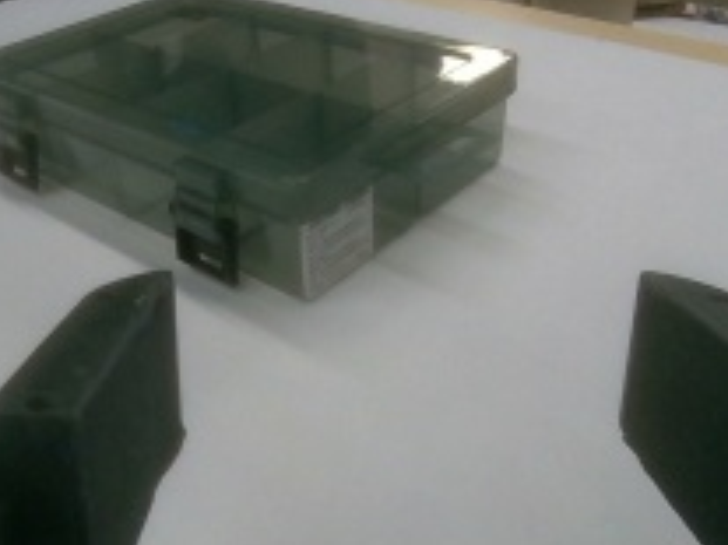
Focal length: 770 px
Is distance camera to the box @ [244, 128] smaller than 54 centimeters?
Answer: Yes.
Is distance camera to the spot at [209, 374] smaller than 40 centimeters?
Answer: Yes.
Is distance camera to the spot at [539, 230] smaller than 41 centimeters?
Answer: Yes.
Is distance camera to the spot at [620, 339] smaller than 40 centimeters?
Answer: Yes.
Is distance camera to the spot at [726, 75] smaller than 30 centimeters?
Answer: No.
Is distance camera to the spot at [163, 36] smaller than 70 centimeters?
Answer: Yes.
